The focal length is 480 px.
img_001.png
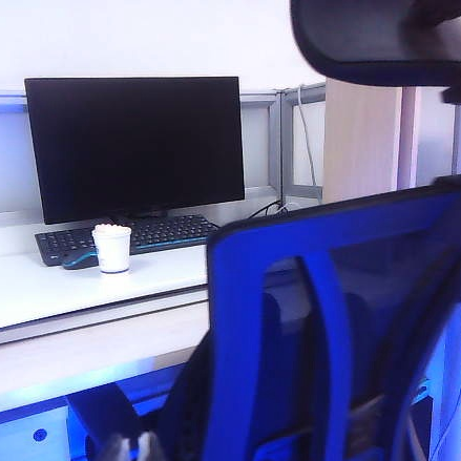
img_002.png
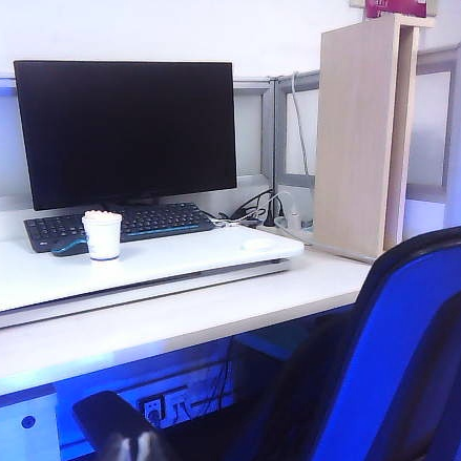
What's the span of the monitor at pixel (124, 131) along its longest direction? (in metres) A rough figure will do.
0.55 m

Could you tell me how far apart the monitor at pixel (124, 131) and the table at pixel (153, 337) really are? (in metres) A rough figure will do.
0.64 m

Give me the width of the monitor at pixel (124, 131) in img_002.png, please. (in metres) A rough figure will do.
0.34 m

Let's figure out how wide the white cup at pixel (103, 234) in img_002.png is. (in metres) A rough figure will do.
0.07 m

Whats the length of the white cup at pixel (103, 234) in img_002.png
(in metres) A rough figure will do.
0.10 m

